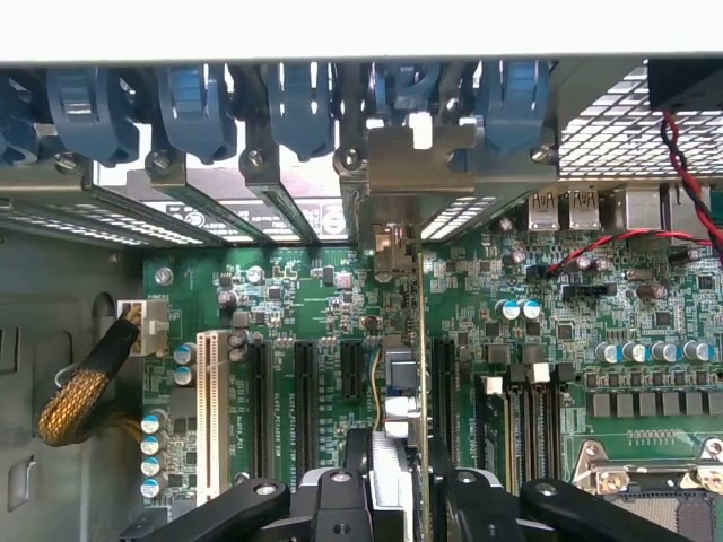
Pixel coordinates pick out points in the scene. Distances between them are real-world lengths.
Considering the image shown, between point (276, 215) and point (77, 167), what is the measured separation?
61 mm

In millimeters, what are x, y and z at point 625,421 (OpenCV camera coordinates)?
(120, 66, 200)

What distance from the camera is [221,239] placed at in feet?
0.62

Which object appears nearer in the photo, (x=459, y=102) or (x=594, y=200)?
(x=459, y=102)

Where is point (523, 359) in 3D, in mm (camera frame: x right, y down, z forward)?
(73, 37, 199)

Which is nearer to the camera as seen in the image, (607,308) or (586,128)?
(586,128)

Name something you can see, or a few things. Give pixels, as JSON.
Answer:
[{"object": "gpu", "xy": [420, 340]}]

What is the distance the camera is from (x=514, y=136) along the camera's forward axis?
87mm

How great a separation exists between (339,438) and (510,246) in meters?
0.12

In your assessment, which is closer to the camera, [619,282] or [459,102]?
[459,102]

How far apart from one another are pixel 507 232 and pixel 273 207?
12.2 cm

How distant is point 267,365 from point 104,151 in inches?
5.06

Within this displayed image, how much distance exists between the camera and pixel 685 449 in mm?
200

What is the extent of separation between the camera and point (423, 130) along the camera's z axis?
0.306 ft

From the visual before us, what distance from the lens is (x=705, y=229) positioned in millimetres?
176

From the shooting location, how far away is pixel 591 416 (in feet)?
0.66

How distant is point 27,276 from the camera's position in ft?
0.47

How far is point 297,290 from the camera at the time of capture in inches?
7.97
